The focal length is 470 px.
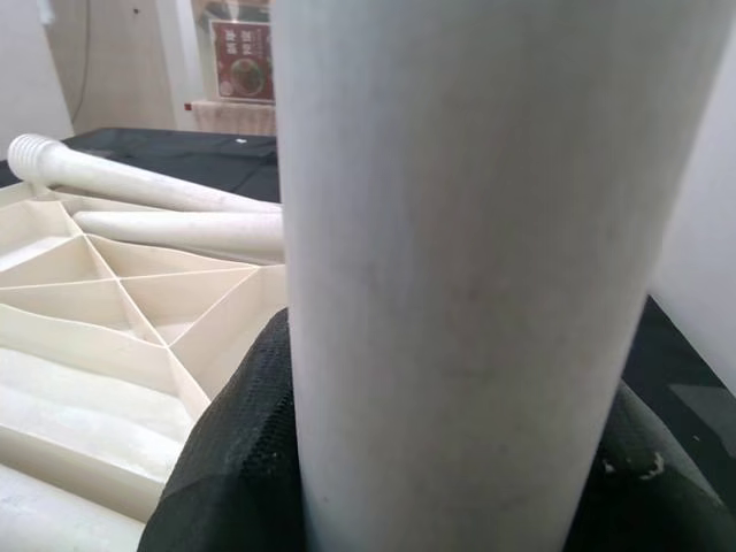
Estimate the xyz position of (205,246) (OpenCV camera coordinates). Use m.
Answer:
(-0.116, -0.017, 0.337)

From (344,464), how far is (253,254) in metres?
0.299

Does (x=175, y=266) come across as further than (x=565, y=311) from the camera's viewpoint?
Yes

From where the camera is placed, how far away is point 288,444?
2.31 inches

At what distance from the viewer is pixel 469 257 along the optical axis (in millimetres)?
50

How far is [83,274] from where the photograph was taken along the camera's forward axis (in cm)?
31.2

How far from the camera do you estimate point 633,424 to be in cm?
6.2

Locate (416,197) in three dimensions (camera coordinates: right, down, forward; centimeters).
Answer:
(0.5, -0.7, 4.8)

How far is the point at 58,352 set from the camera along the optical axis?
244mm

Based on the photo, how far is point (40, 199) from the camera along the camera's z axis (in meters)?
0.400

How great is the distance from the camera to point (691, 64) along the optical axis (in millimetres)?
45

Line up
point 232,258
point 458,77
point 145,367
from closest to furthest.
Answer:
point 458,77, point 145,367, point 232,258

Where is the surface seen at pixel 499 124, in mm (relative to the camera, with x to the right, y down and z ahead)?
(13, -14, 45)

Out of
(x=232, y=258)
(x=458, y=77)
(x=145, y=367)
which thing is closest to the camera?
(x=458, y=77)

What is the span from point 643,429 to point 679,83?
0.043 meters

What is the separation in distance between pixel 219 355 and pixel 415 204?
0.761ft

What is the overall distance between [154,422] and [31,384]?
0.069 meters

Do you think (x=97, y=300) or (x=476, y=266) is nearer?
(x=476, y=266)

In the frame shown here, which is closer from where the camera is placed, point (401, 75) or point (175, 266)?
point (401, 75)

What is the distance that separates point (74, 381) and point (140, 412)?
0.044 m

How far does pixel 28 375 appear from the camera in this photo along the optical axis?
231 mm

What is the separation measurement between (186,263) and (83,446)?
147 mm

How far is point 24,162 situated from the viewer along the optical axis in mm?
433
